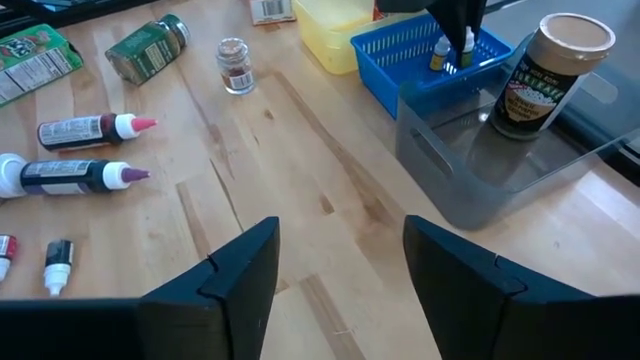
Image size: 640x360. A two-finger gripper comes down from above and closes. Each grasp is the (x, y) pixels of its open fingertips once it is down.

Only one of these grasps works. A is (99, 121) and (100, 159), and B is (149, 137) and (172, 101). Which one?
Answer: A

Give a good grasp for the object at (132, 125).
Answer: [[118, 154], [145, 116]]

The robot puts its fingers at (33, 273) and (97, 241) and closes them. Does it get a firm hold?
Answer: Yes

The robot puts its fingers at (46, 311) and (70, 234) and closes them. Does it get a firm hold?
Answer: Yes

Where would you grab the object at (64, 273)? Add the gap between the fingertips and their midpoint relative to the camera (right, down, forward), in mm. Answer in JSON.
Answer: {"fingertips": [[41, 275], [87, 263]], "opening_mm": 39, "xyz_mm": [-227, 82, 288]}

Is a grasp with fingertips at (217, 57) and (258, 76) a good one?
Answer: Yes

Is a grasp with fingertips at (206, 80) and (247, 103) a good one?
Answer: No

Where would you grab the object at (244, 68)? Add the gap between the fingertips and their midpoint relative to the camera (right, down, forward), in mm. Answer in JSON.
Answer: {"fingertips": [[211, 74], [259, 62]], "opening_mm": 60, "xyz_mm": [-102, -136, 402]}

